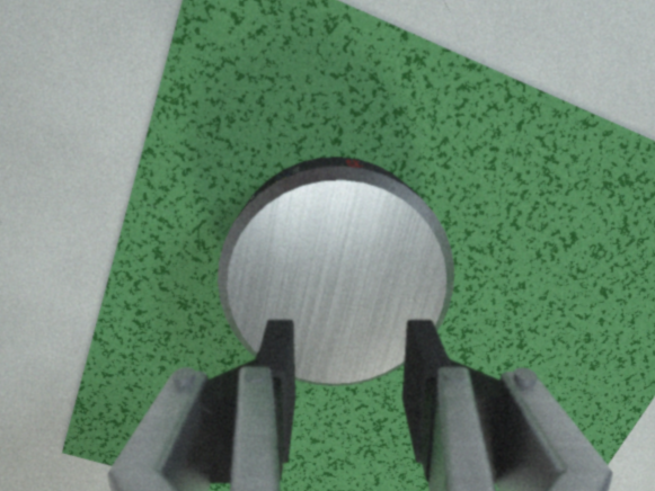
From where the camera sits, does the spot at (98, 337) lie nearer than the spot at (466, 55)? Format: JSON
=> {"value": false}
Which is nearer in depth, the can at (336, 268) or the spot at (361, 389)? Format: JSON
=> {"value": "can at (336, 268)"}
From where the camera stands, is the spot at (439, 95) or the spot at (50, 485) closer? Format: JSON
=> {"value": "spot at (439, 95)"}
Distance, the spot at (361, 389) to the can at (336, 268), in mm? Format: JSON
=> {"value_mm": 83}
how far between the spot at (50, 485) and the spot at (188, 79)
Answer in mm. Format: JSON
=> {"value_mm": 208}
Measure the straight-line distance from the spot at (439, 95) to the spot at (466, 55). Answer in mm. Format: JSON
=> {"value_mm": 17}
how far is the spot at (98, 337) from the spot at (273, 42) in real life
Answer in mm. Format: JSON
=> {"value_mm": 145}
